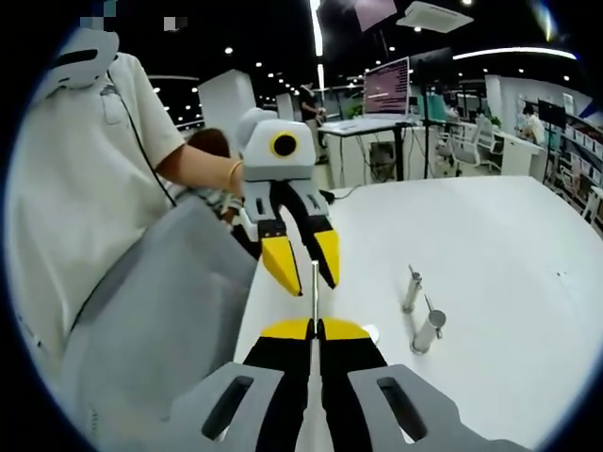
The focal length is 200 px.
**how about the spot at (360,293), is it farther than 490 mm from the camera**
nope

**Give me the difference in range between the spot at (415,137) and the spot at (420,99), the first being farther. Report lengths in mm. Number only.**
294

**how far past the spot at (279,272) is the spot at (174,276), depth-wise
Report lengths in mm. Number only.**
81

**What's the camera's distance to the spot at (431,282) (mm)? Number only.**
248

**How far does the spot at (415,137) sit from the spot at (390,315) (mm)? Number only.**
2099

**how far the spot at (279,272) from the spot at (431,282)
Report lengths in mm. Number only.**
230

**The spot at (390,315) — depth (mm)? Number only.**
223

